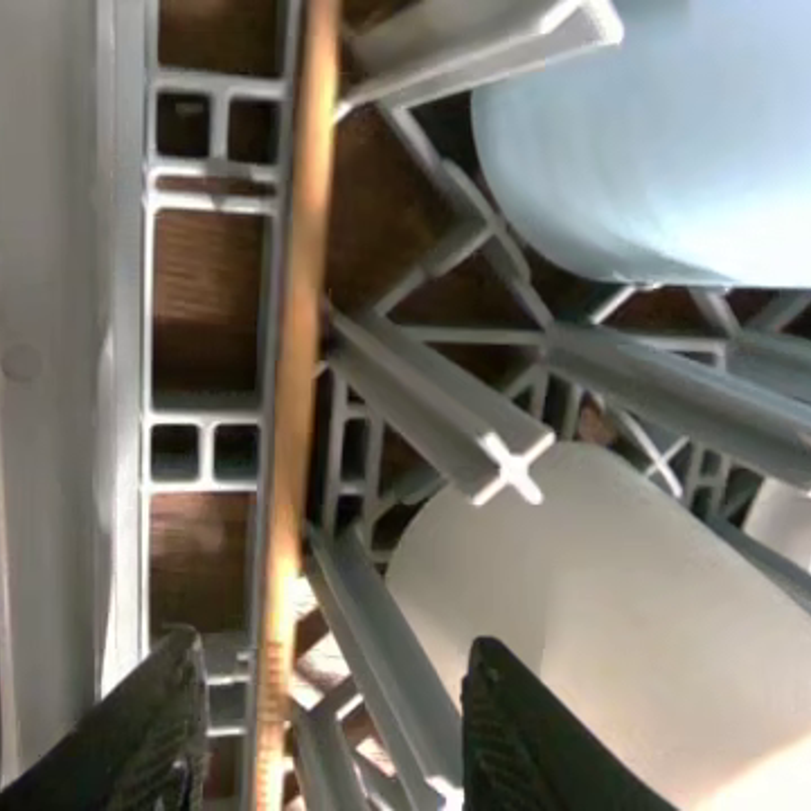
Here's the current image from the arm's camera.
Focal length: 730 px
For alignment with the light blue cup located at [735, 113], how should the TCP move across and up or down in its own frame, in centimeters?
right 5.1 cm and up 6.7 cm
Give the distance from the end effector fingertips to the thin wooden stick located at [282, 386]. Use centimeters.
7.1 cm
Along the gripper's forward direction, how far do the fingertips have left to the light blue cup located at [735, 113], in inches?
0.9 in
